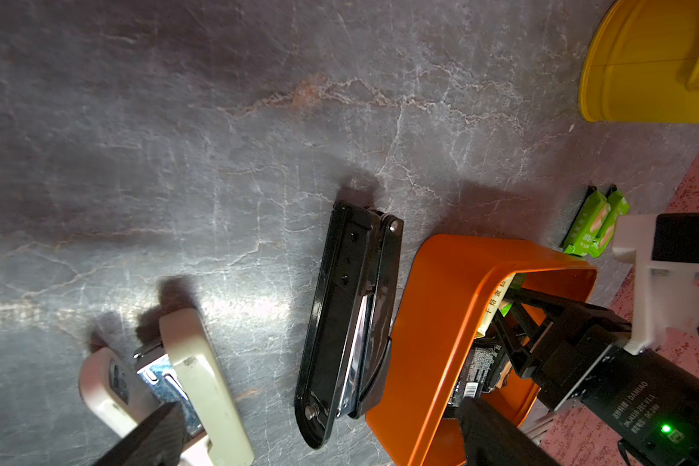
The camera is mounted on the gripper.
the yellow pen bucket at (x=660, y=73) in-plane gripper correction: right: 240 mm; up: 100 mm
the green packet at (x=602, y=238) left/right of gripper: right
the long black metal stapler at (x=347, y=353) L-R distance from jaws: right: 14 mm
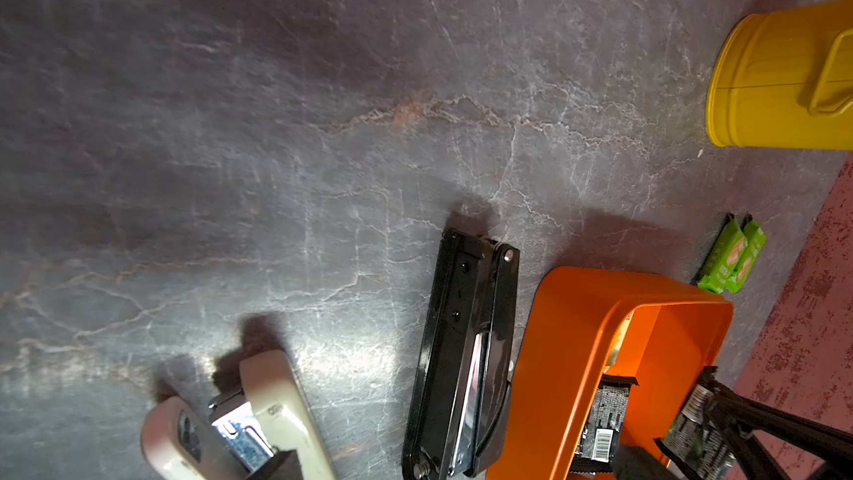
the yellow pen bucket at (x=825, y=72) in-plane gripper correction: right: 227 mm; up: 101 mm
